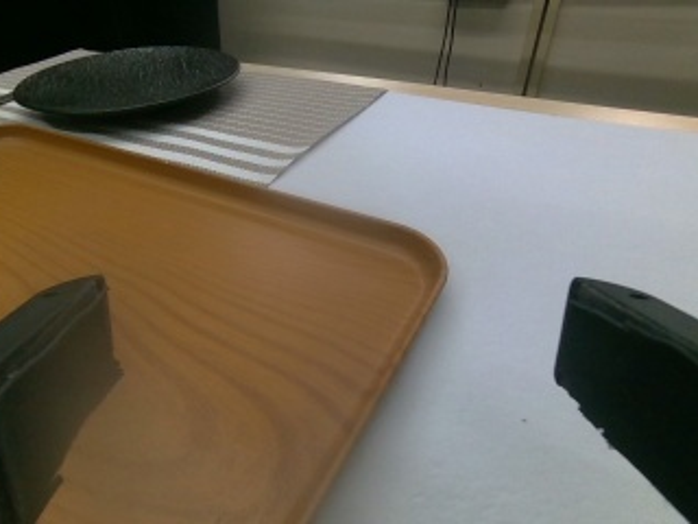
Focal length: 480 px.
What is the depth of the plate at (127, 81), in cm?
43.0
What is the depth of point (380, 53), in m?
1.45
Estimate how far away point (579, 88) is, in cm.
126.6
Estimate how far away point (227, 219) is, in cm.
26.8
